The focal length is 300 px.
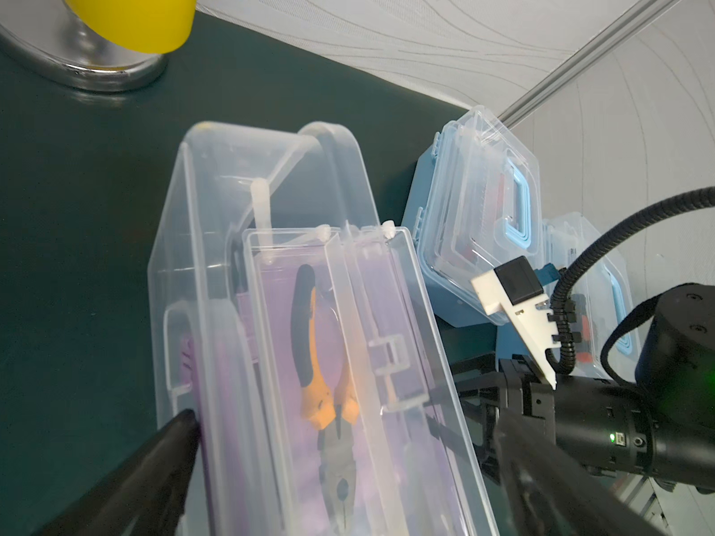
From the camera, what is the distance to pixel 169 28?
210 millimetres

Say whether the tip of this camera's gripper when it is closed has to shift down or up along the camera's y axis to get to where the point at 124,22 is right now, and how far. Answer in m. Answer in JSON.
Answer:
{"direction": "up", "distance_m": 0.200}

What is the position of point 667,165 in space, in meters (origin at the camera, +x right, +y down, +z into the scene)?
(0.511, -0.159, 0.506)

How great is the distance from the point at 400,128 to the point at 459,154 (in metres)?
0.163

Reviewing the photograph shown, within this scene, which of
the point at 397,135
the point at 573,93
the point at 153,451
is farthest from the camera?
the point at 573,93

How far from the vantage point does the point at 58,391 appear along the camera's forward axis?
0.203 meters

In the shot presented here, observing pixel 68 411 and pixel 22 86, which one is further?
pixel 22 86

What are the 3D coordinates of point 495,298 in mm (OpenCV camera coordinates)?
(98, 20, 217)

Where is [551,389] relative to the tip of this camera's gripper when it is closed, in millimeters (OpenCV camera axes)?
(135, 30, 115)

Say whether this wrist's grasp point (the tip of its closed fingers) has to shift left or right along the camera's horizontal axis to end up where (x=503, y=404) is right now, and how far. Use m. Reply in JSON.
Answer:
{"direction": "right", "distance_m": 0.104}

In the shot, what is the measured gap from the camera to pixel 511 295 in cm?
21.6

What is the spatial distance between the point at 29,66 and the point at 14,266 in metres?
0.170

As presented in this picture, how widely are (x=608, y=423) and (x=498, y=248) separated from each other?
17.4 centimetres

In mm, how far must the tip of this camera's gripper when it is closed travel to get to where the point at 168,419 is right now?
191

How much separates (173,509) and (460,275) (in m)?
0.306

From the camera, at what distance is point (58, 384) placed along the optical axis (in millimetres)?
204

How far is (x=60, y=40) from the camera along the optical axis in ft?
0.816

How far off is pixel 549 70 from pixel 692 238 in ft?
1.278

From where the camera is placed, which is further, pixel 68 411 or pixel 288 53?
pixel 288 53

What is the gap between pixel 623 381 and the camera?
23.4 cm

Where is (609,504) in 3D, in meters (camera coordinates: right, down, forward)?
(0.051, 0.045, 0.064)

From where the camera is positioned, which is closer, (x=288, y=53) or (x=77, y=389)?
(x=77, y=389)

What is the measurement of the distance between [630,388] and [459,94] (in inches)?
23.06

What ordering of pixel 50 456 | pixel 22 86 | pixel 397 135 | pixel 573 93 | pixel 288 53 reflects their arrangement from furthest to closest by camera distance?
pixel 573 93 > pixel 397 135 > pixel 288 53 > pixel 22 86 > pixel 50 456

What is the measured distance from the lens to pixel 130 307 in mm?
238

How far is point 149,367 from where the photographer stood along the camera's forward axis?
23.5 cm

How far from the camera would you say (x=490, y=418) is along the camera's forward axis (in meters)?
0.217
